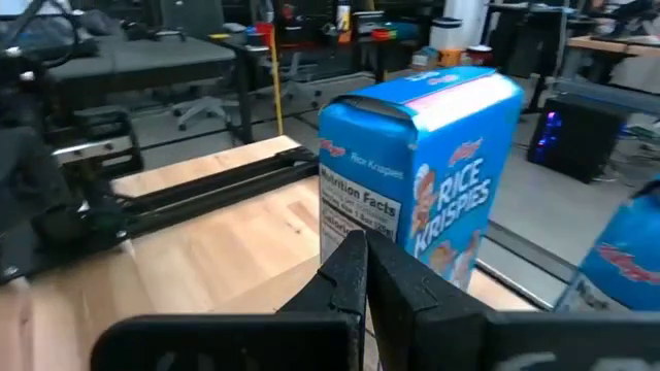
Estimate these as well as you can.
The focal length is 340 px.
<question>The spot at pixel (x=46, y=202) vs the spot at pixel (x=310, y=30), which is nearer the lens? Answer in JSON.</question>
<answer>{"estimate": "spot at pixel (x=46, y=202)"}</answer>
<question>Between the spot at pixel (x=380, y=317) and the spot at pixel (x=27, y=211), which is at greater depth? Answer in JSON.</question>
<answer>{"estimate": "spot at pixel (x=27, y=211)"}</answer>
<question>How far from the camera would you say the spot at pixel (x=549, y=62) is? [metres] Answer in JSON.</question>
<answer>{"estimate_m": 3.22}</answer>
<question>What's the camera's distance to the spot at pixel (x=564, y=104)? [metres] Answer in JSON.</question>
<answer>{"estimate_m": 2.25}</answer>
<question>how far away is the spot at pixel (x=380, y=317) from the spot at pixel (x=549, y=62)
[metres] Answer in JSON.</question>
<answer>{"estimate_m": 3.96}</answer>
